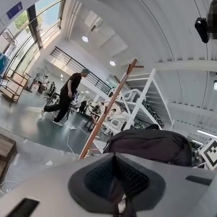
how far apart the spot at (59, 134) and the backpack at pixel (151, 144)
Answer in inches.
75.3 inches
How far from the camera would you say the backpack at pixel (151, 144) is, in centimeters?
22.6 centimeters
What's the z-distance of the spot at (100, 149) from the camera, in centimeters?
105.5 centimeters
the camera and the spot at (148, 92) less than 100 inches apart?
yes
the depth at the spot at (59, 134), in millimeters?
1601 millimeters
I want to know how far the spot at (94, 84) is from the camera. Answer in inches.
260.3 inches
